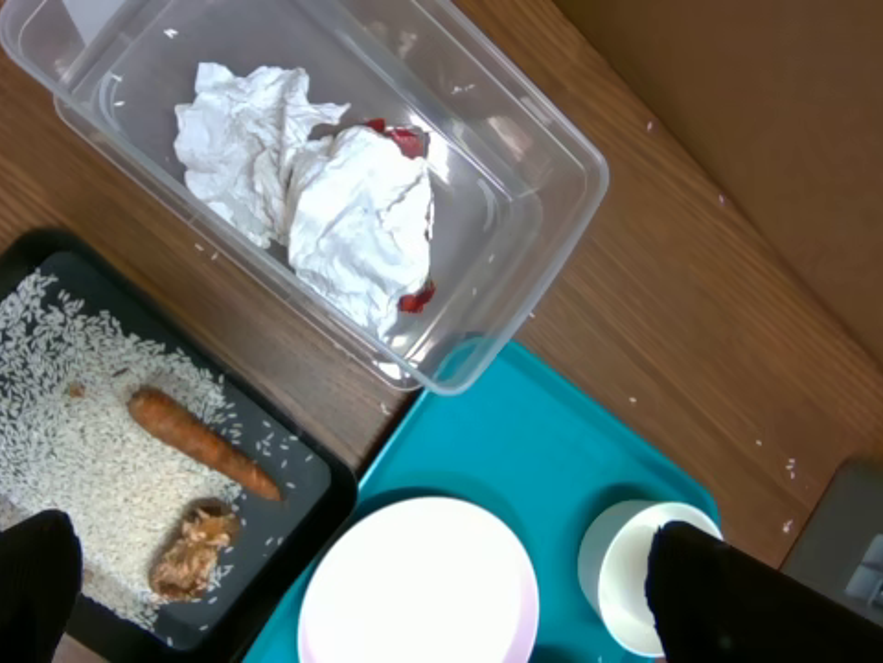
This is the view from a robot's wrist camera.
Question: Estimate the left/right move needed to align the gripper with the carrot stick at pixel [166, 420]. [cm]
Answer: Left: 12.9 centimetres

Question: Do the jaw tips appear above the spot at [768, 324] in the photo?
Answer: No

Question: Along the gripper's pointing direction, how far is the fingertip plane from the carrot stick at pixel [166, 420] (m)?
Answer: 0.249 metres

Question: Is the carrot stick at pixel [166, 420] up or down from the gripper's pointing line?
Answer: Down

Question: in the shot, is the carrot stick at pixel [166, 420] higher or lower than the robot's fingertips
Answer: Higher

